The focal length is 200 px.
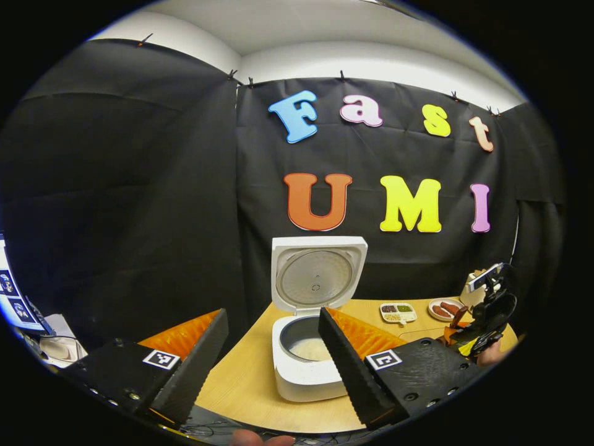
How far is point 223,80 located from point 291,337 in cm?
127.9

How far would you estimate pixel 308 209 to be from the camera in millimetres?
889

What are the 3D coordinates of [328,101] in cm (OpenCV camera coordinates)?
(17.9, -70.4, 82.3)

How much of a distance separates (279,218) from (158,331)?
0.776 m

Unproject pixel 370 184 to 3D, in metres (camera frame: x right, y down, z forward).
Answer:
(0.333, -0.196, 0.834)

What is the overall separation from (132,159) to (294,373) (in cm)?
77.7

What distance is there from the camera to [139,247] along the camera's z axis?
1.635ft

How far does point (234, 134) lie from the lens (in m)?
0.866

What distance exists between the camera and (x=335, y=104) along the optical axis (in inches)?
32.34

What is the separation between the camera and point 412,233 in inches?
31.49

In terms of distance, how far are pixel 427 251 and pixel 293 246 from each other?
75.2 centimetres

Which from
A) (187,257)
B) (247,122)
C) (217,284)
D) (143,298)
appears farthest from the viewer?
(247,122)

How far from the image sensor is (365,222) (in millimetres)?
841

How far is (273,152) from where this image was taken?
895mm

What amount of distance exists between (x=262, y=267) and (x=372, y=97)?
1.153 meters

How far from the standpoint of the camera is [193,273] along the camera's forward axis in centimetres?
68.9

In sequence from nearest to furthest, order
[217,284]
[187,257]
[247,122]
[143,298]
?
[143,298]
[187,257]
[217,284]
[247,122]

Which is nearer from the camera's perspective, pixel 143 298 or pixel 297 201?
pixel 143 298

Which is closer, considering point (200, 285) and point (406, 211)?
point (200, 285)

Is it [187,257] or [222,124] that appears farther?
[222,124]

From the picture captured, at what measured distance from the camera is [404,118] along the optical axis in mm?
762

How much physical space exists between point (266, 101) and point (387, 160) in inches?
27.85

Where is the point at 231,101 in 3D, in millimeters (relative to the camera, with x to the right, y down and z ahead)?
(-332, -738, 818)
